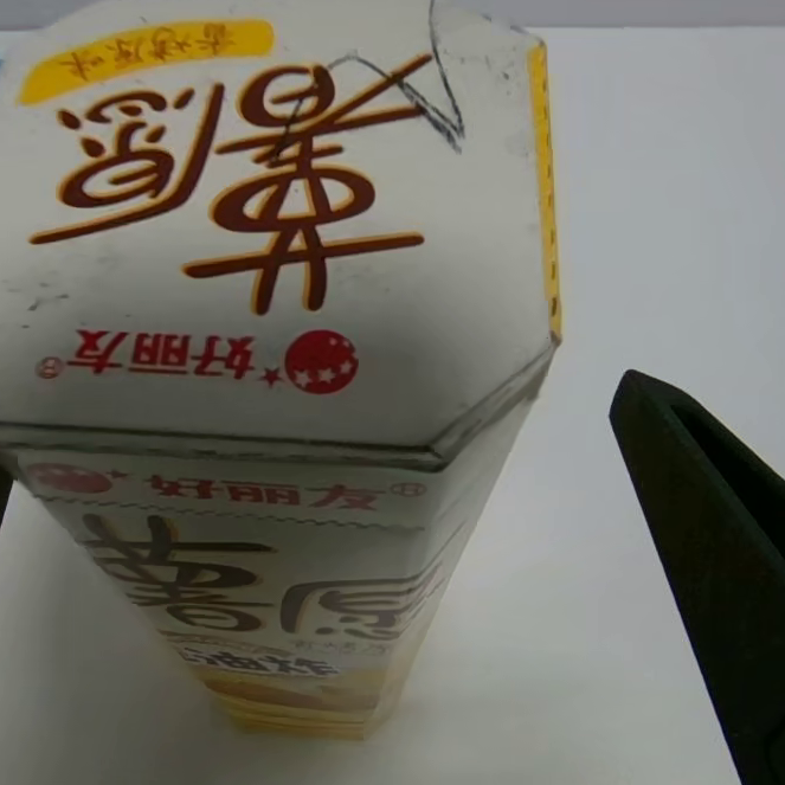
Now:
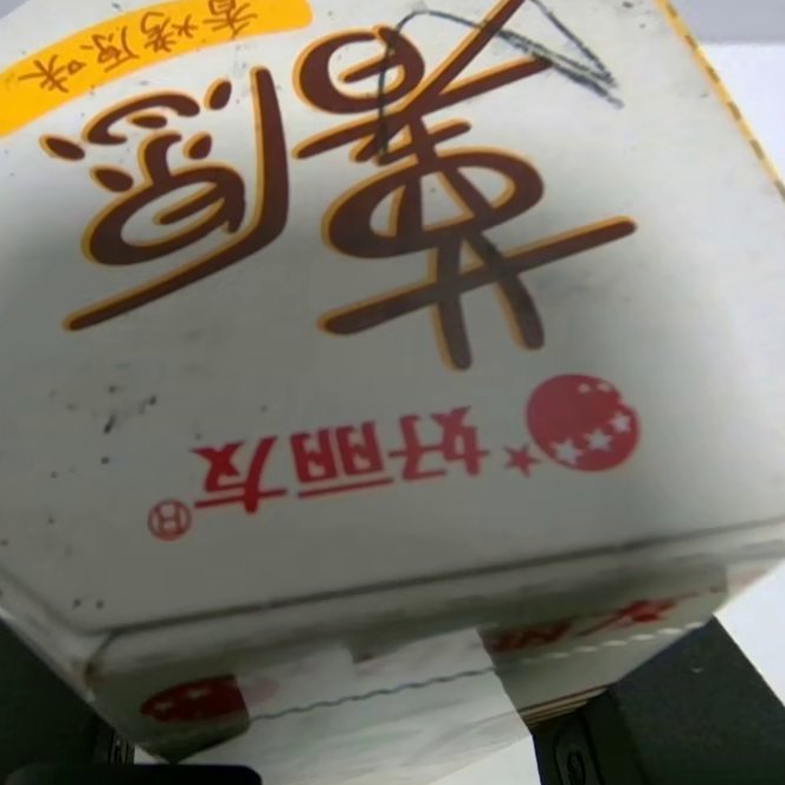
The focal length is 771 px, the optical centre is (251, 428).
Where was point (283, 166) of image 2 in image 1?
moved
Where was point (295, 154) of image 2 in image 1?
moved
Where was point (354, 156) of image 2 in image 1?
moved
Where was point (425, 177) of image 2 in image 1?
moved
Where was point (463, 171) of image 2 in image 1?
moved
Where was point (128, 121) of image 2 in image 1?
moved
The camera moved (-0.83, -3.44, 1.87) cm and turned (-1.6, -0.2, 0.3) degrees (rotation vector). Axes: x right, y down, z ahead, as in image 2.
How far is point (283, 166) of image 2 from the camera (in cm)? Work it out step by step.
Same point in image 1: it moved, so can't triangulate
Estimated depth ≈ 6.2 cm
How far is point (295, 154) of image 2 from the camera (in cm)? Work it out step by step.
Same point in image 1: it moved, so can't triangulate
Estimated depth ≈ 6.3 cm
